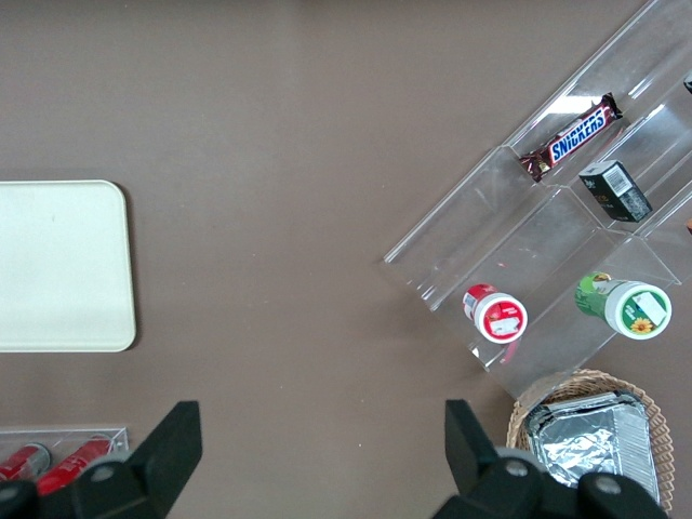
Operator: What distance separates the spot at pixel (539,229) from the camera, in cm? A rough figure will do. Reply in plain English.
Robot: In this image, the depth of the spot at pixel (539,229) is roughly 59 centimetres.
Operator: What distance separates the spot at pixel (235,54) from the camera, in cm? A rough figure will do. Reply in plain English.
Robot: In this image, the depth of the spot at pixel (235,54) is roughly 58 centimetres.
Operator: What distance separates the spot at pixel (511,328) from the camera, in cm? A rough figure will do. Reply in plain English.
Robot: In this image, the depth of the spot at pixel (511,328) is roughly 43 centimetres.
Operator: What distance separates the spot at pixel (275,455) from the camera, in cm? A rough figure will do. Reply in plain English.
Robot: In this image, the depth of the spot at pixel (275,455) is roughly 65 centimetres.
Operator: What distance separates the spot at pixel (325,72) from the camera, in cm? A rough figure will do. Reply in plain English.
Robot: In this image, the depth of the spot at pixel (325,72) is roughly 58 centimetres.
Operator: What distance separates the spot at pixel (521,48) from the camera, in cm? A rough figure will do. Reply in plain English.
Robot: In this image, the depth of the spot at pixel (521,48) is roughly 56 centimetres.
